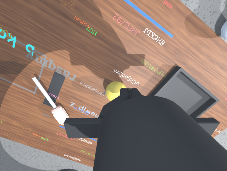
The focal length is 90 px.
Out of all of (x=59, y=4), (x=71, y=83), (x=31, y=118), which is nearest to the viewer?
(x=59, y=4)

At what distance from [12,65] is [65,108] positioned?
12.7 centimetres

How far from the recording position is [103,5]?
0.138 m

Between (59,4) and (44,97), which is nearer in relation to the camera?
(59,4)

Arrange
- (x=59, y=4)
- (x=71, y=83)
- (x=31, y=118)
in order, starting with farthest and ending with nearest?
(x=31, y=118) → (x=71, y=83) → (x=59, y=4)

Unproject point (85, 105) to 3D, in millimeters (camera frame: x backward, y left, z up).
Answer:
(-203, 64, -46)

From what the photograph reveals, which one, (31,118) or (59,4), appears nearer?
(59,4)

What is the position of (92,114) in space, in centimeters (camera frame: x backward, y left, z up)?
(-21.3, 5.1, -6.9)

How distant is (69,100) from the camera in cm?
19.8

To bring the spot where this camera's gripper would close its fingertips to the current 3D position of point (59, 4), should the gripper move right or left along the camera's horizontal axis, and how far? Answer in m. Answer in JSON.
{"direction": "left", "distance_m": 0.103}

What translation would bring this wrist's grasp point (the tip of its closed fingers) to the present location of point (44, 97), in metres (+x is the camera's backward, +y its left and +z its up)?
(-0.068, 0.171, -0.015)

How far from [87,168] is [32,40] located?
0.370 m

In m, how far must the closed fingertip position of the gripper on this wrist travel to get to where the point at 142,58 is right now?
0.079

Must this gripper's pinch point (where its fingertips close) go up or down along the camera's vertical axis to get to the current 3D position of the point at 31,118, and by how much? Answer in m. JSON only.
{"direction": "down", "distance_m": 0.069}

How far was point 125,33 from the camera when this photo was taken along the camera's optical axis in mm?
152

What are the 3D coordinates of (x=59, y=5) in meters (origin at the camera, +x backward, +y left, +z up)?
(-0.138, 0.082, 0.122)

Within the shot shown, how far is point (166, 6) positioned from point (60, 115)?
10.71 inches

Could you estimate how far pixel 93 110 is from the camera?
208mm

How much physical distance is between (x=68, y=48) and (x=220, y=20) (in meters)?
0.257

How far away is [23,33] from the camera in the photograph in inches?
5.94

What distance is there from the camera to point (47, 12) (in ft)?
0.462

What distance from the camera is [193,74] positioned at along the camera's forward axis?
0.586ft

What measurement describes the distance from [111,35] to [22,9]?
0.460 feet

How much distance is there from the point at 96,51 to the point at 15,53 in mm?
147

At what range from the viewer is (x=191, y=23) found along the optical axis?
0.485 feet

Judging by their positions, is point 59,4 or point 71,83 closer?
point 59,4

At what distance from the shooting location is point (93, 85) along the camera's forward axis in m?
0.186
